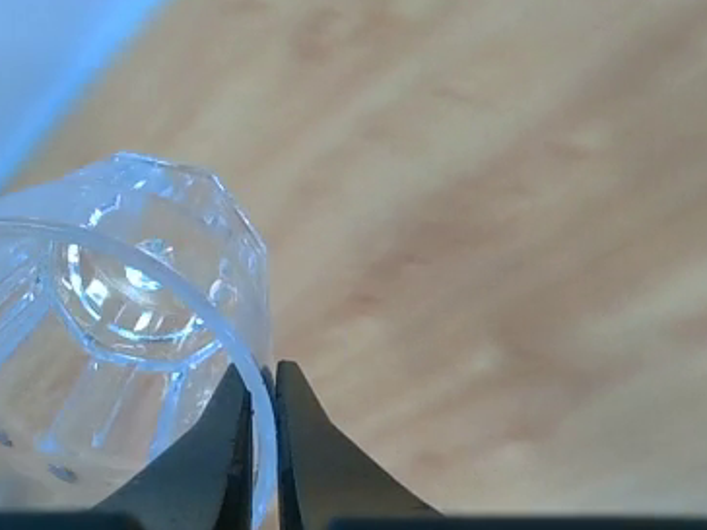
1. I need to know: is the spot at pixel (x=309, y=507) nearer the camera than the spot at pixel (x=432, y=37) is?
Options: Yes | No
Yes
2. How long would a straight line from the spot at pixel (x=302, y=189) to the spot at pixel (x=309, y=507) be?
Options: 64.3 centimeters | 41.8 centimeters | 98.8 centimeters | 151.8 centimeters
41.8 centimeters
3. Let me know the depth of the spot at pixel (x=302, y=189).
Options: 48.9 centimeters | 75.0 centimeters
48.9 centimeters
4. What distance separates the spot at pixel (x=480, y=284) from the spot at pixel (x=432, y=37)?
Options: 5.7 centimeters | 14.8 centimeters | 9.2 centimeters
14.8 centimeters
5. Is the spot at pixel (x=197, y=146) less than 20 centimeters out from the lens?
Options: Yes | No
No
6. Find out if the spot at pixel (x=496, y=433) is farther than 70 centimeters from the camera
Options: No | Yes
No
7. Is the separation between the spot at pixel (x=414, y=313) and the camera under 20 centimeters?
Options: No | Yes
No
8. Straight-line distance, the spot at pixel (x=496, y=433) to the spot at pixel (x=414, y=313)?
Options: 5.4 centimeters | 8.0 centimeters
8.0 centimeters
